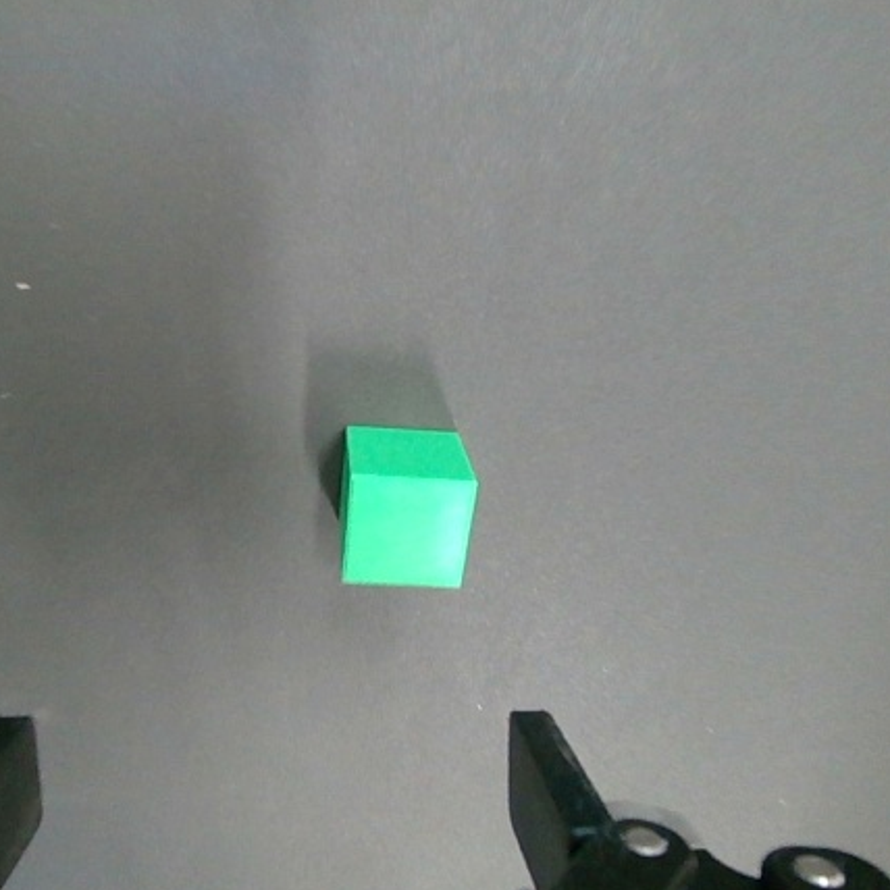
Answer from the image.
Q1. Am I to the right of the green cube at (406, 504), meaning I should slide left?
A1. No.

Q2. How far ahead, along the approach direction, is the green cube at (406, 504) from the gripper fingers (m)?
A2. Approx. 0.059m.

